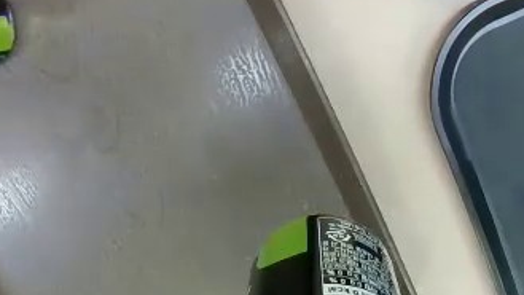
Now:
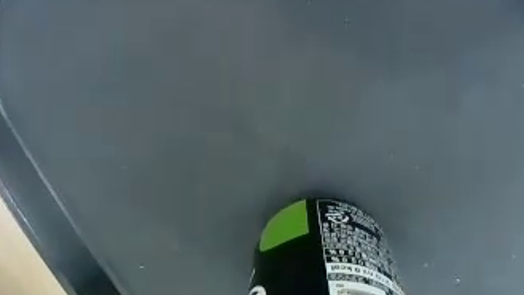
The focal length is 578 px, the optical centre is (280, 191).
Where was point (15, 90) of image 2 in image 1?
out of view
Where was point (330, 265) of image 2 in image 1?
moved
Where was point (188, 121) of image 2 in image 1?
out of view
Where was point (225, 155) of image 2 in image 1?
out of view
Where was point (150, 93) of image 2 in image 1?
out of view
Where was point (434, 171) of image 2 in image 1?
out of view
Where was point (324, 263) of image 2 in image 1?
moved
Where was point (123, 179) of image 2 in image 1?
out of view
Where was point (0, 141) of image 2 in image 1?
out of view
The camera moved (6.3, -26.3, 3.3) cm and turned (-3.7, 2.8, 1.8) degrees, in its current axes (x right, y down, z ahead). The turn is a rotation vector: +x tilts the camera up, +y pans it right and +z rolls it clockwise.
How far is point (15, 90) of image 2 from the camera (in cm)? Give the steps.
Same point in image 1: out of view, so can't triangulate
Depth ≈ 19.9 cm
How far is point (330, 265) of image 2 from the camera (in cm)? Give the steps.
Same point in image 1: it moved, so can't triangulate
Depth ≈ 15.8 cm
